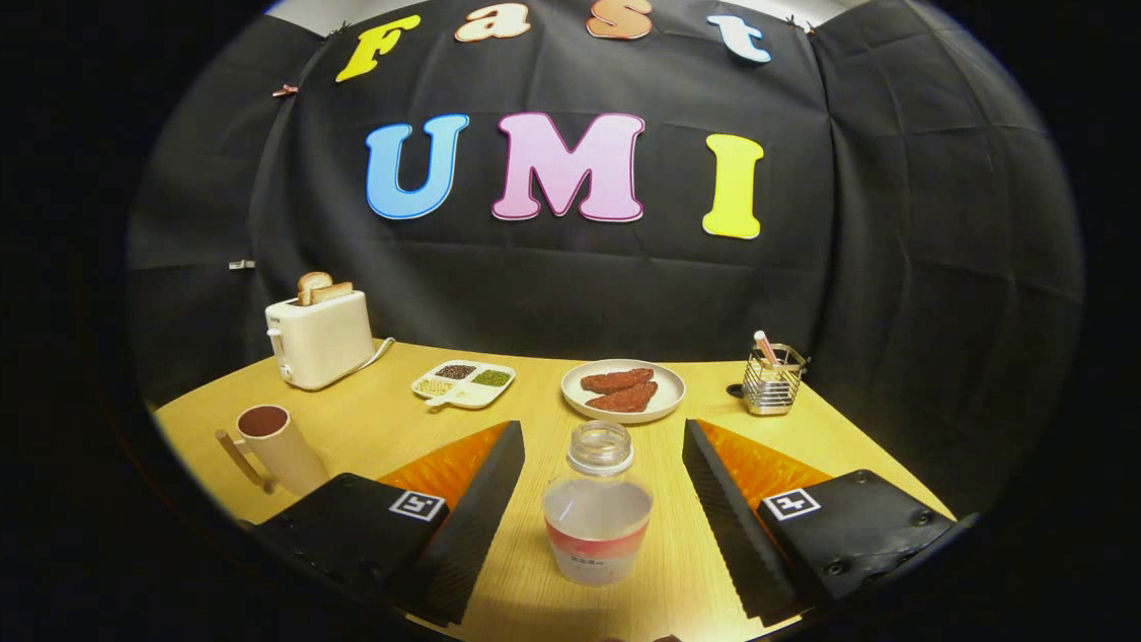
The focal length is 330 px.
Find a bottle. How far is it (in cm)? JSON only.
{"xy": [595, 498], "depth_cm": 12.6}
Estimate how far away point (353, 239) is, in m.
0.695
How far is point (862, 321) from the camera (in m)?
0.671
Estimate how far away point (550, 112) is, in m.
0.676
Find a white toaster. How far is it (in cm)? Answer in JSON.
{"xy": [329, 336], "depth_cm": 42.0}
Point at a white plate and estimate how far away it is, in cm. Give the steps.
Pixel: (667, 397)
Endpoints: (561, 391), (684, 391)
Size in the image = 684 - 561 = 123 px
Physical size: about 19.1 cm
Distance = focal length * physical size / size in the image = 330 * 19.1 / 123 = 51.2 cm
